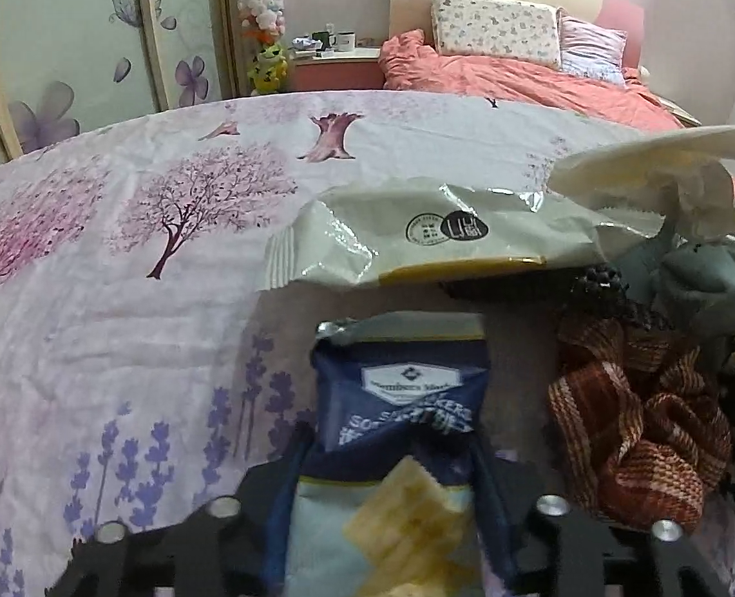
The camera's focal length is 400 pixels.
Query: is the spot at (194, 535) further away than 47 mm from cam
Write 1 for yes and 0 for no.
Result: 1
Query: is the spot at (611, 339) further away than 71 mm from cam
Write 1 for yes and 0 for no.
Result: 1
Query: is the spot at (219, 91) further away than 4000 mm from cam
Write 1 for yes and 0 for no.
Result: 0
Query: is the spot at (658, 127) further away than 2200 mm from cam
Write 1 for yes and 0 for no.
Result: 0
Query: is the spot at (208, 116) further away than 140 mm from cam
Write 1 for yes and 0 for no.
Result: 1
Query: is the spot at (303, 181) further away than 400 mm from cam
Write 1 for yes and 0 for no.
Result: 0
